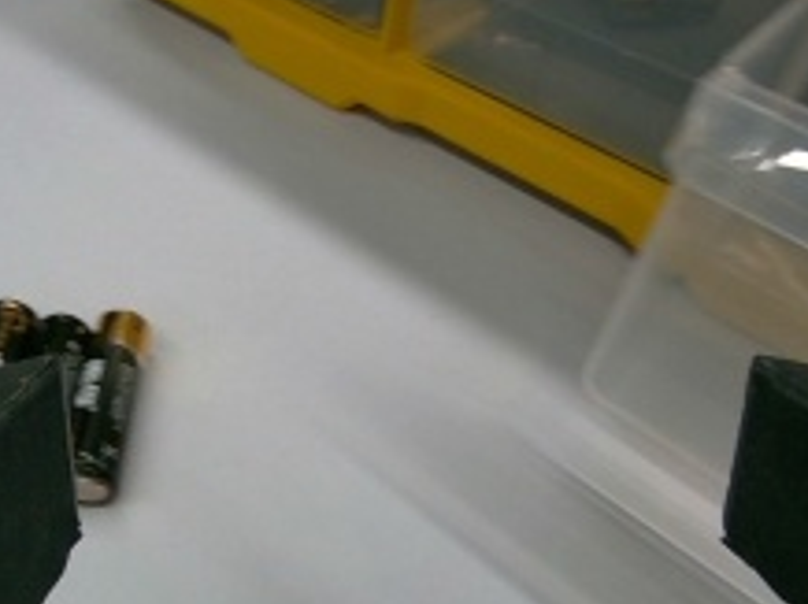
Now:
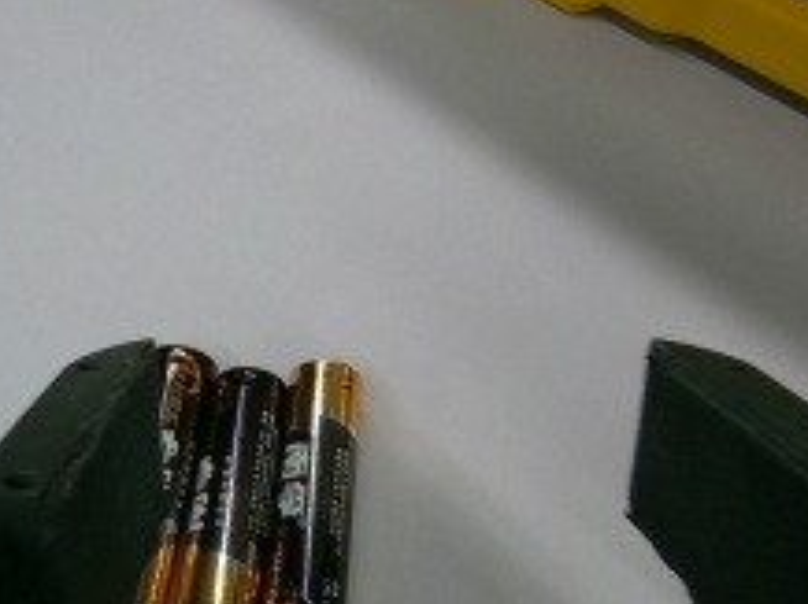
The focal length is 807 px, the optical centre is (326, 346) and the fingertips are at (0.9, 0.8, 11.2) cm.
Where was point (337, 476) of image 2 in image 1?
[123, 382]
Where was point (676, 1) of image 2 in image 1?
[403, 96]
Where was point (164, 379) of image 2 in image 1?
out of view
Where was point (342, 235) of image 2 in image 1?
[145, 237]
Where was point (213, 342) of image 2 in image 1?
[36, 299]
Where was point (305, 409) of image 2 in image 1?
[103, 339]
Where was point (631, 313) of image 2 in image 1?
[360, 295]
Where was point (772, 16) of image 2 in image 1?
[464, 106]
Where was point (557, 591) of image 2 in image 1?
[290, 470]
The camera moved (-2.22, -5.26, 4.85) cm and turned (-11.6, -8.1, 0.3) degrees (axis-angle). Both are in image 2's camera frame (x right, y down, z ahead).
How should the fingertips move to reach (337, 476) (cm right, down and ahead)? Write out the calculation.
Match in image 1: (123, 382)
Lens distortion: small
Without the rotation = (123, 382) rotated by (11.6, 8.1, -0.3) degrees = (239, 219)
Shift in y = 219 − 476 = -257 px
Pixels from centre = 219 − 346 = -127 px
Depth = (focal length × move down − pixels from centre × move ahead) / shift = (807 × (-5.26) − (-127) × 4.85) / (-257) = (-4244.82 − (-615.95)) / (-257) = -3628.87 / (-257) = 14.1 cm
Right of the camera = (x − centre x) × depth / focal length = (337 − 326) × 14.1 / 807 = 0.2 cm
Down from the camera = (y − centre y) × depth / focal length = (476 − 346) × 14.1 / 807 = 2.3 cm
From the fingertips = (right, down, depth) − fingertips = (0.2, 2.3, 14.1) − (0.9, 0.8, 11.2) = (-0.7, 1.5, 2.9) cm
If I closed now, would that point be between the fingertips? no
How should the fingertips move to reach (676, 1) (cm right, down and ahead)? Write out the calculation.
Match in image 1: (403, 96)
Lens distortion: small
Without the rotation = (403, 96) rotated by (11.6, 8.1, -0.3) degrees = (532, -108)
Shift in x = 532 − 676 = -144 px
Pixels from centre = 532 − 326 = 206 px
Depth = (focal length × move right − pixels from centre × move ahead) / shift = (807 × (-2.22) − 206 × 4.85) / (-144) = (-1791.54 − 999.1) / (-144) = -2790.64 / (-144) = 19.4 cm
Right of the camera = (x − centre x) × depth / focal length = (676 − 326) × 19.4 / 807 = 8.4 cm
Down from the camera = (y − centre y) × depth / focal length = (1 − 346) × 19.4 / 807 = -8.3 cm
From the fingertips = (right, down, depth) − fingertips = (8.4, -8.3, 19.4) − (0.9, 0.8, 11.2) = (7.5, -9.1, 8.2) cm
If I closed now, would that point be between the fingertips? no
